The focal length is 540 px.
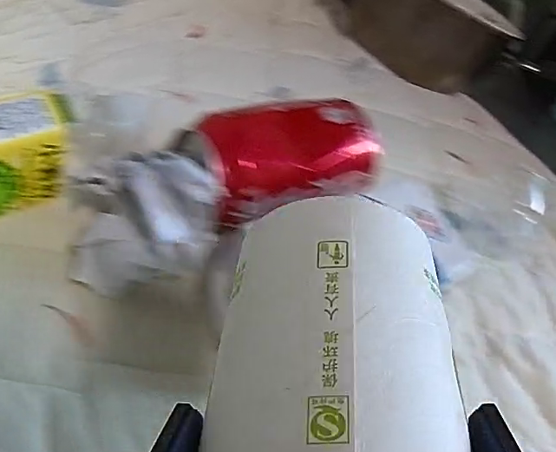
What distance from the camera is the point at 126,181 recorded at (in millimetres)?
235

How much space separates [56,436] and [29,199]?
0.126m

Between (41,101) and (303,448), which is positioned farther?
(41,101)

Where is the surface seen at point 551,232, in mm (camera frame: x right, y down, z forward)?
(232, 2, 414)

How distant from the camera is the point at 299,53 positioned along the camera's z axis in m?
0.479

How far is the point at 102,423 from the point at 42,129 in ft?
0.457

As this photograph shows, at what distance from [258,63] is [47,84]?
181mm

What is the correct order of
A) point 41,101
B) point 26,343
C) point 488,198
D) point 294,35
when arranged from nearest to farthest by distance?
point 26,343
point 41,101
point 488,198
point 294,35

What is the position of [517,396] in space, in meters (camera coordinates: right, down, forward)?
(0.142, 0.101, 0.284)

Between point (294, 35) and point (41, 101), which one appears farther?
point (294, 35)

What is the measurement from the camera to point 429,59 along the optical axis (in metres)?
0.496

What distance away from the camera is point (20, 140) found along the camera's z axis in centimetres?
23.3

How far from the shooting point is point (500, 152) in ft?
1.576

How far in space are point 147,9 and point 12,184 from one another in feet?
0.781

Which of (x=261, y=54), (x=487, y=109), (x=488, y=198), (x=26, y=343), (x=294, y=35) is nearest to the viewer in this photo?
(x=26, y=343)

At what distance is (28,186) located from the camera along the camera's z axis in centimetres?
25.5

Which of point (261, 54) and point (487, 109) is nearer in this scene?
point (261, 54)

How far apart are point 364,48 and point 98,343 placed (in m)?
0.412

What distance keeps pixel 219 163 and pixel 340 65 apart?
27.5cm

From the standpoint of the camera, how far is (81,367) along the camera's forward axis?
0.729ft

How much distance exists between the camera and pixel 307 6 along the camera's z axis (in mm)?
560

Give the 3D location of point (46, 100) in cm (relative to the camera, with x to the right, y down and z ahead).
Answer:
(-12.0, -6.6, 25.3)

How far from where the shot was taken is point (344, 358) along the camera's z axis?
0.095 metres
